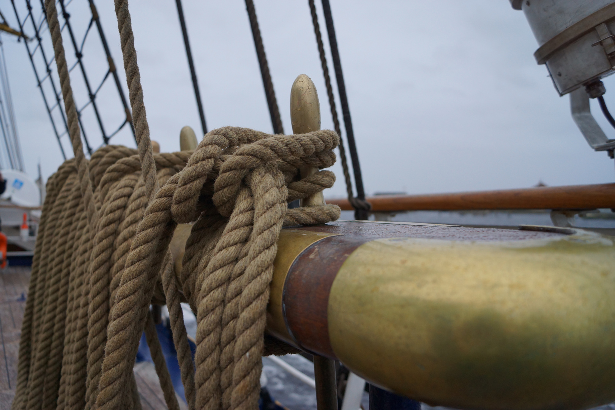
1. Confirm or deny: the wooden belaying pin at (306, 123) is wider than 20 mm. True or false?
True
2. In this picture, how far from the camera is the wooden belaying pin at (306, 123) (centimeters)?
About 65.7 cm
